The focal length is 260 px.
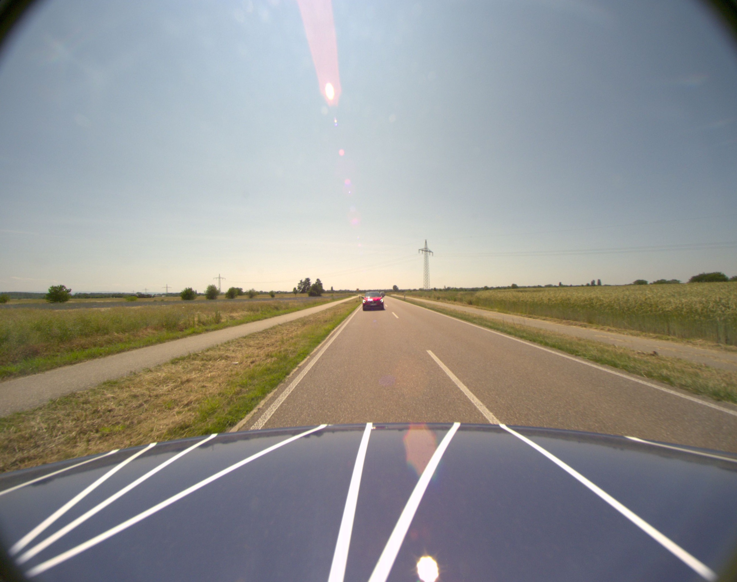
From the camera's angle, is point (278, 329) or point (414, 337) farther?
point (278, 329)

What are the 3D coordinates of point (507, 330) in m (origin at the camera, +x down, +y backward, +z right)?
(1.41, -9.90, 5.26)

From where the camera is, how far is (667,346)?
864 centimetres

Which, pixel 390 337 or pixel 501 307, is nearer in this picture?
pixel 390 337

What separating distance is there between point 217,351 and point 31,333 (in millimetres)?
5389

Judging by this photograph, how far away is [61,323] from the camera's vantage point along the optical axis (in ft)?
28.6

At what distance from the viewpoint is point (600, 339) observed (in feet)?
32.5

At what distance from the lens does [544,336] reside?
972 centimetres

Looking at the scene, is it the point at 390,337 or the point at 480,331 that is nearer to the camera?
the point at 390,337

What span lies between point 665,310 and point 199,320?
21157mm

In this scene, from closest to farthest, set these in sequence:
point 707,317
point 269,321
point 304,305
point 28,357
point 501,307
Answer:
point 28,357 < point 707,317 < point 269,321 < point 501,307 < point 304,305

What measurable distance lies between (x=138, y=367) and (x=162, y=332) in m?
5.61

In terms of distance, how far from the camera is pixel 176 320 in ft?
41.4

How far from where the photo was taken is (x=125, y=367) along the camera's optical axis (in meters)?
7.01

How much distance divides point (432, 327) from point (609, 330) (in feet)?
26.3

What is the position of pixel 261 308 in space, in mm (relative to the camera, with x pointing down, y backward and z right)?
(1293, -22448, -9388)

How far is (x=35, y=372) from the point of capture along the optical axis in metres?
6.33

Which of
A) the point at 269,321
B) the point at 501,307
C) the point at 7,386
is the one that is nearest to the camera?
the point at 7,386

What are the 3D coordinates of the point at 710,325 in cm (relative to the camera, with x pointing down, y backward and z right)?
(106, -868, 1143)

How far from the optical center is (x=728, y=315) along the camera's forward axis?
832cm

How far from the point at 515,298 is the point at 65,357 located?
24.5 m

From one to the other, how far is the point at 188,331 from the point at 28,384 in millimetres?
6900

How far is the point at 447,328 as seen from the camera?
11.2 meters
